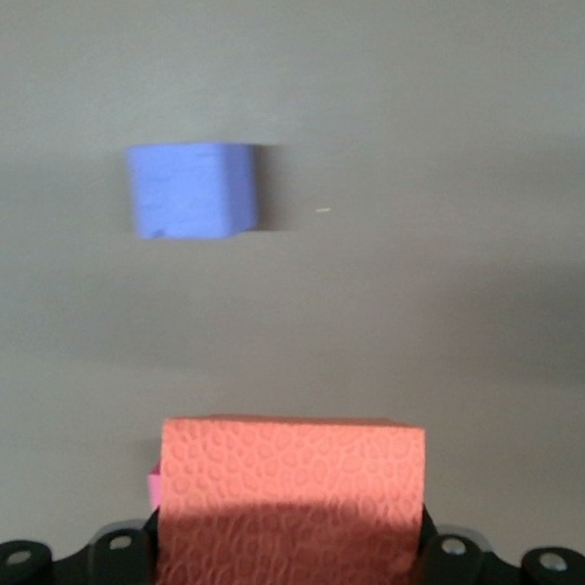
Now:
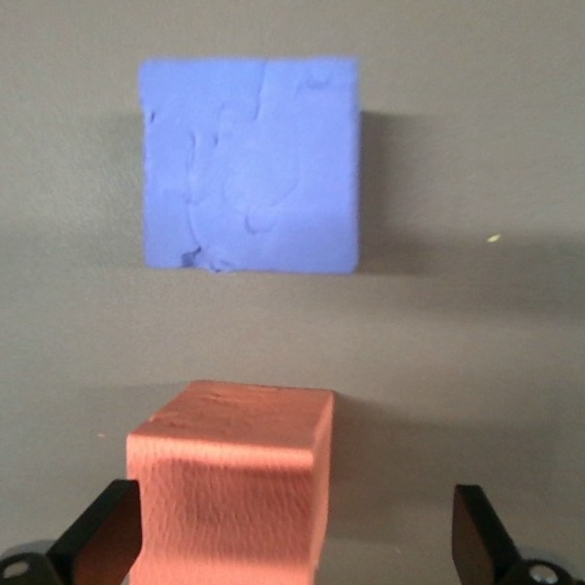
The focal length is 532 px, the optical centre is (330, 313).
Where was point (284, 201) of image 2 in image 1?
[195, 207]
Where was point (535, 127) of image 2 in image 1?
[339, 149]
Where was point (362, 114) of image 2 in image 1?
[249, 146]
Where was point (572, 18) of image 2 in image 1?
[352, 89]
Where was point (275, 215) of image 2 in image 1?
[192, 213]
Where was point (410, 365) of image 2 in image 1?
[288, 279]
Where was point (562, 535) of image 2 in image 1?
[376, 368]
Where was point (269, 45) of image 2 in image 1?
[198, 111]
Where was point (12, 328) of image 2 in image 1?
[84, 267]
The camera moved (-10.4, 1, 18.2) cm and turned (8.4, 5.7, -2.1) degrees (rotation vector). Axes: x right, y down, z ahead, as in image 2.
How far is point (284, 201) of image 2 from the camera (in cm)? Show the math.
Same point in image 1: (195, 207)
Lens distortion: small
Corrected for the turn = (195, 207) rotated by (-8.4, -5.7, 2.1) degrees = (143, 279)
Shift in x = 143 - 284 = -141 px
Pixels from centre = 143 - 330 = -187 px
Depth = (focal length * move right - pixels from centre * move ahead) / shift = (532 * (-10.4) - (-187) * 18.2) / (-141) = (-5532.8 - (-3403.4)) / (-141) = -2129.4 / (-141) = 15.1 cm
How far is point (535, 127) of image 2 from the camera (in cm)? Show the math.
Same point in image 1: (339, 149)
Lens distortion: small
Corrected for the turn = (339, 149) rotated by (-8.4, -5.7, 2.1) degrees = (291, 230)
Shift in x = 291 - 535 = -244 px
Pixels from centre = 291 - 330 = -39 px
Depth = (focal length * move right - pixels from centre * move ahead) / shift = (532 * (-10.4) - (-39) * 18.2) / (-244) = (-5532.8 - (-709.8)) / (-244) = -4823 / (-244) = 19.8 cm
